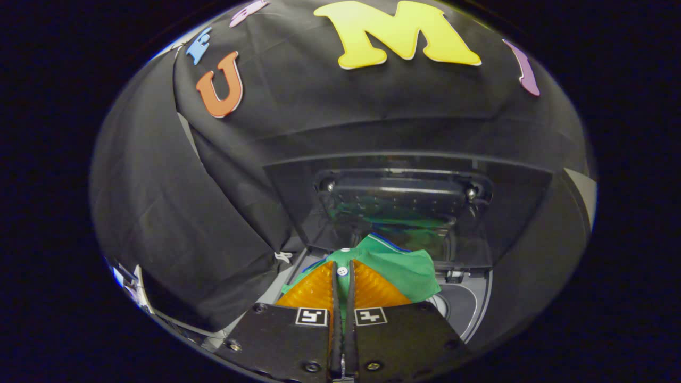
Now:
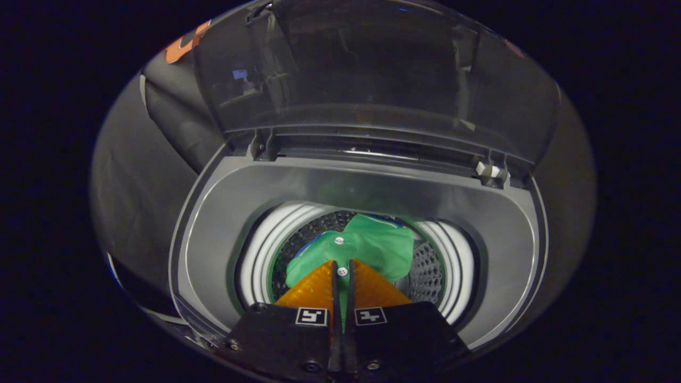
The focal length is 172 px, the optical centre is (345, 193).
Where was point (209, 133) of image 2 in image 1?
[265, 197]
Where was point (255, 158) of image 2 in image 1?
hidden
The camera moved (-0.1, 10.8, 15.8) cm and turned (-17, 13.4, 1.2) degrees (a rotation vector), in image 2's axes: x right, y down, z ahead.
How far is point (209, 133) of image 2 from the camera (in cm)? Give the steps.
Match in image 1: (265, 197)
Lens distortion: too large to triangulate
Depth by eye ≈ 51.0 cm
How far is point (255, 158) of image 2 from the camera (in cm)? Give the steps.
Match in image 1: hidden, so can't triangulate
Depth by eye ≈ 16.5 cm
